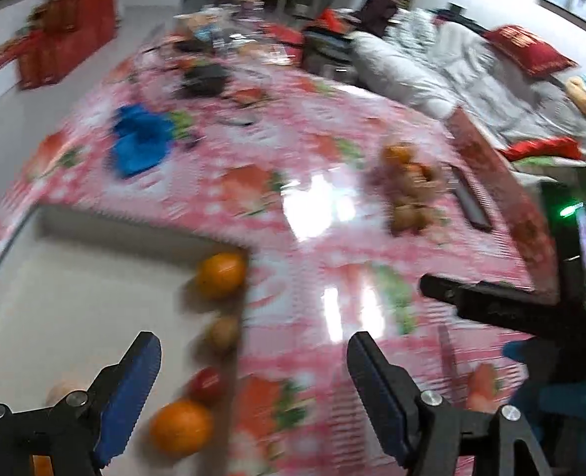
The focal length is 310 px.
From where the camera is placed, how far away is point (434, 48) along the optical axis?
6.495 feet

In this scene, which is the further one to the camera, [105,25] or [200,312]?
[105,25]

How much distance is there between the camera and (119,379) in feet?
0.238

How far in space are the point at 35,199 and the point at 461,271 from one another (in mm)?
505

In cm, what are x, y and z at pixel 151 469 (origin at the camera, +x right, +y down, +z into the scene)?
(-8.6, 14.8, 13.8)

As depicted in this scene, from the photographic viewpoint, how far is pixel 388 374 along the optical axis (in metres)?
0.086

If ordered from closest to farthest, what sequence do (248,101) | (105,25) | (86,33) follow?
(248,101) < (86,33) < (105,25)

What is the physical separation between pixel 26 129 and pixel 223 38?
1121 mm

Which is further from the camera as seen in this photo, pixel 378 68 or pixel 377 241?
pixel 378 68

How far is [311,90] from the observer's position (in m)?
0.577

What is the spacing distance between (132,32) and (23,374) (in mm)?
3252

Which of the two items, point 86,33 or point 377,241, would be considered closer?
point 377,241

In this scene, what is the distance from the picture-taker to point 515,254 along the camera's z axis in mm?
441

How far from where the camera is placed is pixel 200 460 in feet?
0.505

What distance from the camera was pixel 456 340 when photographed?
11.18 inches

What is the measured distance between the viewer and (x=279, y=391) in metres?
0.204

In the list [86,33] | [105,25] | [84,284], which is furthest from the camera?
[105,25]

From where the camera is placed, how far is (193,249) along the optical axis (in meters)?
0.236

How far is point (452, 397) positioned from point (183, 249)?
0.935ft

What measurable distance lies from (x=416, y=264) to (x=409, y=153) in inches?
6.81

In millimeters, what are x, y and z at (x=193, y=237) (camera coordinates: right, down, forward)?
(-78, -1, 230)

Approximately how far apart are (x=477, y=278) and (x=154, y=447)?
41.1 centimetres

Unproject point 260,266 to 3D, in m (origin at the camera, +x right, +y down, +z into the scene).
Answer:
(-0.029, 0.026, 0.269)
